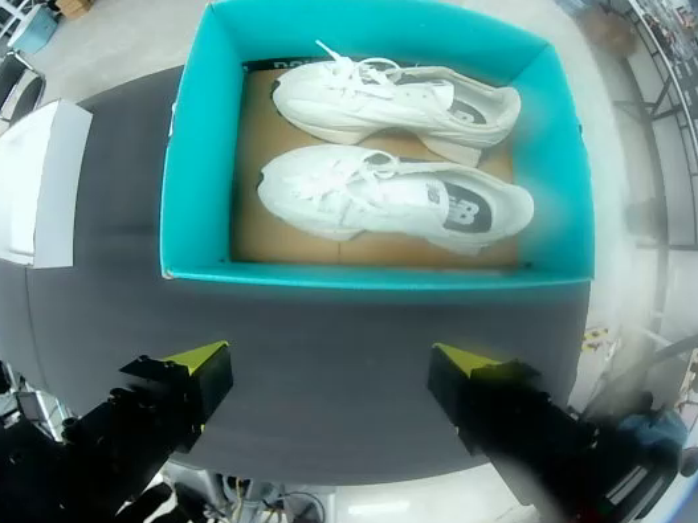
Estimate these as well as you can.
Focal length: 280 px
What is the true 3D distance from the surface at (216, 175) to the surface at (310, 13)? A rough figure will do. Approximately 8 inches
Give me the depth of the surface at (318, 219). A rough figure will do. Approximately 11 inches
What is the distance between the camera and the surface at (286, 78)? A rough figure will do. Approximately 11 inches
